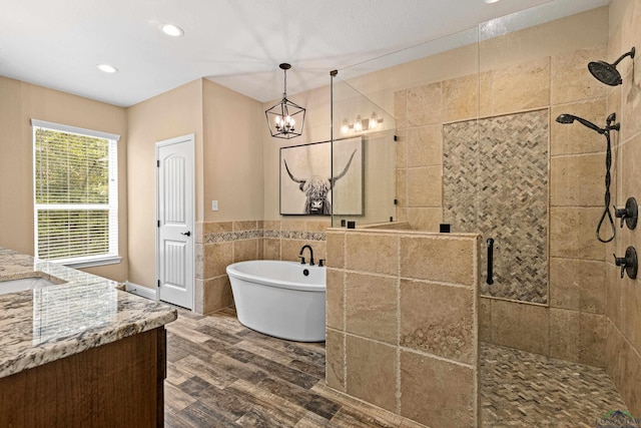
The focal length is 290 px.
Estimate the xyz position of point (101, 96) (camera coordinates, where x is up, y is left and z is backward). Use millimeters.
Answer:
(1513, 2826, -3736)

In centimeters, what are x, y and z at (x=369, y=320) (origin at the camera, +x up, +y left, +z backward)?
(-64, -29, -174)

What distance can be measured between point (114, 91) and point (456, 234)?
13.7 ft

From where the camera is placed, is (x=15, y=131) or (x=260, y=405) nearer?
(x=260, y=405)

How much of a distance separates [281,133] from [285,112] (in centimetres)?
25

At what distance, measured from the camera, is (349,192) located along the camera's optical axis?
2.34 m

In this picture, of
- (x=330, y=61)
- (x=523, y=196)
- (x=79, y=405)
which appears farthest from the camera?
(x=330, y=61)

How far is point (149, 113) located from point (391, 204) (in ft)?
11.2

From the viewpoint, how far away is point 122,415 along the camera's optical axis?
0.71 meters

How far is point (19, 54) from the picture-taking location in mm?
2725

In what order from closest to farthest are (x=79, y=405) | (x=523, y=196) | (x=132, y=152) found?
1. (x=79, y=405)
2. (x=523, y=196)
3. (x=132, y=152)

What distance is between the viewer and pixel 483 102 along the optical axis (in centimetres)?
209

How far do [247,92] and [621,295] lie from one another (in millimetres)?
3875

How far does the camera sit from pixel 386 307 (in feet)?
5.51

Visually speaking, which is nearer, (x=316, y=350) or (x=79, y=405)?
(x=79, y=405)

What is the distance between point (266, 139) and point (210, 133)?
841 millimetres

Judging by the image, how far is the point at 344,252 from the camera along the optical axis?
6.09ft

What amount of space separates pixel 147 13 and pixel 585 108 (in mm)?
3112

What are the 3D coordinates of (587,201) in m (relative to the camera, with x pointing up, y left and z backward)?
(0.08, -1.71, -1.85)

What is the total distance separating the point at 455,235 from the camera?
149 centimetres

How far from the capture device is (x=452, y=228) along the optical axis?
164 cm

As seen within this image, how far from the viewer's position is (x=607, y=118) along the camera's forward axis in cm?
180

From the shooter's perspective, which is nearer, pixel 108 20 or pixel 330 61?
pixel 108 20
